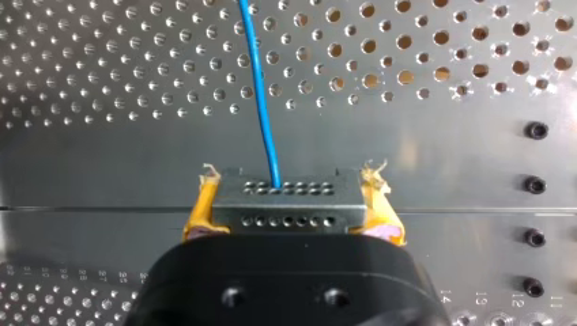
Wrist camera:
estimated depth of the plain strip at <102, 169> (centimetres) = 32
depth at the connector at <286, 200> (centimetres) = 11
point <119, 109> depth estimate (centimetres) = 31
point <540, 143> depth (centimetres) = 24
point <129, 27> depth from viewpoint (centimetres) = 31
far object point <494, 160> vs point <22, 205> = point <22, 205>
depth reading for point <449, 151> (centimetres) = 26
